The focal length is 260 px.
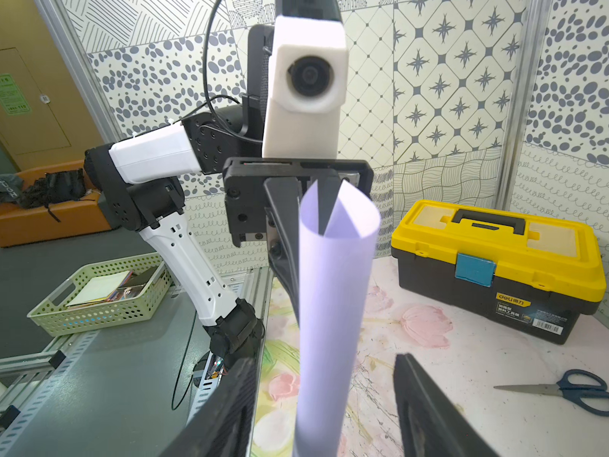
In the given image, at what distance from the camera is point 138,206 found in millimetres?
411

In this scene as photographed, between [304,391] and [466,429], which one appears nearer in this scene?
[466,429]

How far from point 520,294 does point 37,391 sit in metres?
1.036

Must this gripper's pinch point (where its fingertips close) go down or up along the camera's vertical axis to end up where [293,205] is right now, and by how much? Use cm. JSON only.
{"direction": "up", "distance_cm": 6.1}

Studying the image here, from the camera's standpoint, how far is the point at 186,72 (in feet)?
1.966

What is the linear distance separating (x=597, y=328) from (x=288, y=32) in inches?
29.36

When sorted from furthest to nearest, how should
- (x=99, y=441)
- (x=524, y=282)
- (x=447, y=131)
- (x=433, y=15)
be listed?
(x=447, y=131) > (x=433, y=15) > (x=99, y=441) > (x=524, y=282)

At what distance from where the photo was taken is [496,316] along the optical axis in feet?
1.702

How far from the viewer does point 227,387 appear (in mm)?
78

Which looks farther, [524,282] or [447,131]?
[447,131]

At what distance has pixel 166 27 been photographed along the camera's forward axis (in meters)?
0.559

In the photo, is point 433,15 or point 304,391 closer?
point 304,391

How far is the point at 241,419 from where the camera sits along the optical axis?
0.274ft

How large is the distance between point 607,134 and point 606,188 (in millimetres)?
98

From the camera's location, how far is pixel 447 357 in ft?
1.619

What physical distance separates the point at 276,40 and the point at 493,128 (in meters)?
0.793

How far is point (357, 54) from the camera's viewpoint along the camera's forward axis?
0.579 meters

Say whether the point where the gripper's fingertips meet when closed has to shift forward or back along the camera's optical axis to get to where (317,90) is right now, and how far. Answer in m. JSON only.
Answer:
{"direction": "forward", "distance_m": 0.023}

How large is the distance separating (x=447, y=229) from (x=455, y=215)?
6.5 centimetres

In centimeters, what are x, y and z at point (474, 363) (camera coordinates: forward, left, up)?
(47.4, -32.7, -24.1)

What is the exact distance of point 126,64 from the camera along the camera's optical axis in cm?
59.2

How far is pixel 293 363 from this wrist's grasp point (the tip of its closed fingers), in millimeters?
509

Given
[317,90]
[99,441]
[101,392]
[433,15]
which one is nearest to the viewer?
[317,90]

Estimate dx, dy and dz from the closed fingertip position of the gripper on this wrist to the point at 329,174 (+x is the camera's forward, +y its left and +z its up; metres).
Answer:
(0.064, -0.008, 0.080)

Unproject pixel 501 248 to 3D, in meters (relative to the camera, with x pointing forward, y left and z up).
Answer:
(0.450, -0.368, -0.035)

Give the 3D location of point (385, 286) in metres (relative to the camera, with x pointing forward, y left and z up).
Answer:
(0.682, -0.220, -0.145)

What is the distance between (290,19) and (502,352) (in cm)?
62.2
